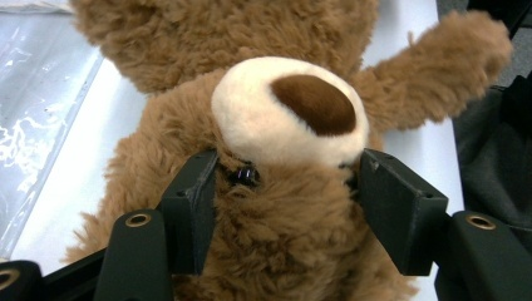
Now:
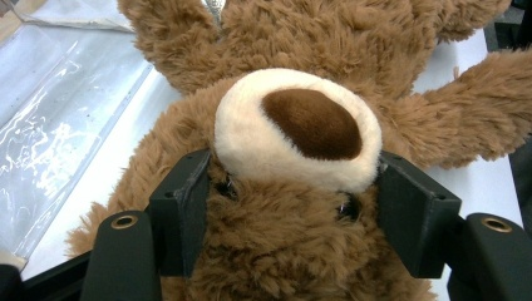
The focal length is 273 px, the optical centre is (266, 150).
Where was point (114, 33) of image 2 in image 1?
[59, 16]
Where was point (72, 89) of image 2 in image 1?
[24, 81]
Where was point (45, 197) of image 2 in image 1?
[17, 193]
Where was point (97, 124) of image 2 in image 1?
[58, 117]
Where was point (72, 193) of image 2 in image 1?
[43, 188]
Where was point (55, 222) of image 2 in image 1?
[31, 218]
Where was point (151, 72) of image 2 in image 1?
[106, 56]
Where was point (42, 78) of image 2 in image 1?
out of view
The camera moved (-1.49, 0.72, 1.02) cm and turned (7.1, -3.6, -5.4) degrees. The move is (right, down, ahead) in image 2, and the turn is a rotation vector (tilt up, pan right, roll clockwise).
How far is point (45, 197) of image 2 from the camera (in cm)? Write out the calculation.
Same point in image 1: (17, 193)
Lens distortion: small
With the camera's turn undone = (17, 193) rotated by (-7.1, 3.6, 5.4) degrees = (38, 203)
Shift in x = 38 - 45 = -7 px, too small to triangulate
Depth by eye: about 20.5 cm
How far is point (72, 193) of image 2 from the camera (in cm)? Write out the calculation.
Same point in image 1: (43, 188)
Lens distortion: small
With the camera's turn undone = (43, 188) rotated by (-7.1, 3.6, 5.4) degrees = (62, 200)
Shift in x = 62 - 72 = -10 px
Pixels from centre = 62 - 266 = -204 px
Depth = (focal length * move right - pixels from centre * move ahead) / shift = (273 * (-1.49) - (-204) * 1.02) / (-10) = (-406.77 - (-208.08)) / (-10) = -198.69 / (-10) = 19.9 cm
